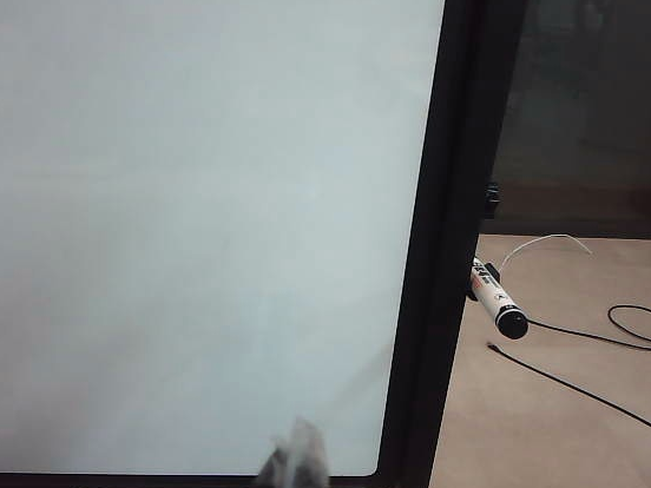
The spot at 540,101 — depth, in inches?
around 89.6 in
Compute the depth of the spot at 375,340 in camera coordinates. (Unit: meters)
around 0.345 m
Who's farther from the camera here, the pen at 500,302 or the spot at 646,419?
the spot at 646,419
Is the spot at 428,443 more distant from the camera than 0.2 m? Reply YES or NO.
YES
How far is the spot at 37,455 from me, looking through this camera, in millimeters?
around 375 mm
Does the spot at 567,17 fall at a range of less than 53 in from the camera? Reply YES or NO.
NO
